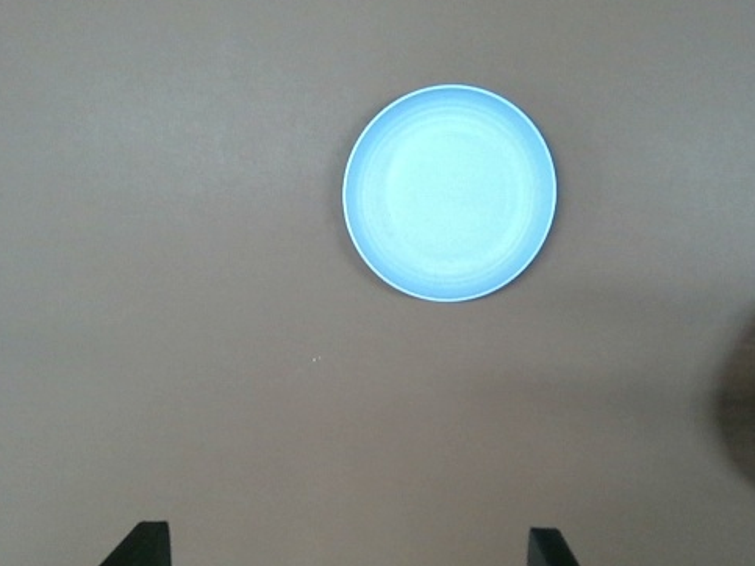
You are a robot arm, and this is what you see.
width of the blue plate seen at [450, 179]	0.198 metres.
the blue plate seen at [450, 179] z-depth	0.579 metres.
